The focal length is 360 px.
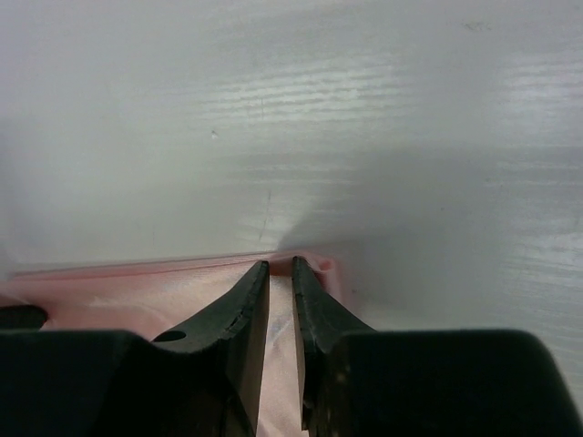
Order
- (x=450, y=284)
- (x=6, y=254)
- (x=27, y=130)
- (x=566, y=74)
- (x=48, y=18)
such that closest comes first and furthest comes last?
1. (x=566, y=74)
2. (x=450, y=284)
3. (x=48, y=18)
4. (x=27, y=130)
5. (x=6, y=254)

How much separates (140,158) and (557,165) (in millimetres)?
157

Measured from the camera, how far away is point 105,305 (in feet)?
0.677

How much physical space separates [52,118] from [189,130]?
0.260 feet

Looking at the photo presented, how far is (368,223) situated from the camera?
133mm

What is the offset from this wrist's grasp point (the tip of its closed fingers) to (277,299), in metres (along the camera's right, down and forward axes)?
(-0.002, 0.015, 0.009)

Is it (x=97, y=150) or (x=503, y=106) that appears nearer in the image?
(x=503, y=106)

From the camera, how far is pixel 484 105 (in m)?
0.107

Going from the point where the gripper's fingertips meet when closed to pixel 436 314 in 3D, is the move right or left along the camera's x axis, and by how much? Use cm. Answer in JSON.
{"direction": "right", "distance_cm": 5.9}

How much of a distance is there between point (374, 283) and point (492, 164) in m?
0.059

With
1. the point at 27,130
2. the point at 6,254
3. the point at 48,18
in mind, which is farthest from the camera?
the point at 6,254

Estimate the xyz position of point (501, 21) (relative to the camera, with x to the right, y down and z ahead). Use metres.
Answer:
(0.058, -0.055, 0.099)

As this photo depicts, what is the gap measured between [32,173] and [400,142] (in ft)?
0.622

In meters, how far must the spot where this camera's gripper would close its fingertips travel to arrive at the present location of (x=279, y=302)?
0.019

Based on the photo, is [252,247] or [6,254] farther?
[6,254]

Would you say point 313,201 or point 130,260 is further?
point 130,260

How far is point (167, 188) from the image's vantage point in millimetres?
161

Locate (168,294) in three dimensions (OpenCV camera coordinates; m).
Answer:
(-0.064, 0.037, 0.183)

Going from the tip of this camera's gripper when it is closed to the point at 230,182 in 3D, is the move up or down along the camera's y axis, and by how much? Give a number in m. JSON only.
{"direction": "up", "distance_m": 0.035}

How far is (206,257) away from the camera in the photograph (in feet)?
0.544

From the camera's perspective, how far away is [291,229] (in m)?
0.145

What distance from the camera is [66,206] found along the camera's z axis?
18.9cm

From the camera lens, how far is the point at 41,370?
0.105ft

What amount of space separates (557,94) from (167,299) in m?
0.179

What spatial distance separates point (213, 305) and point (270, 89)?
78mm

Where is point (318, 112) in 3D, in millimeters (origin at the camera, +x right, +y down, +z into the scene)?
(9, -38, 126)

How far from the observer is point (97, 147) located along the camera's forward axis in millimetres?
168
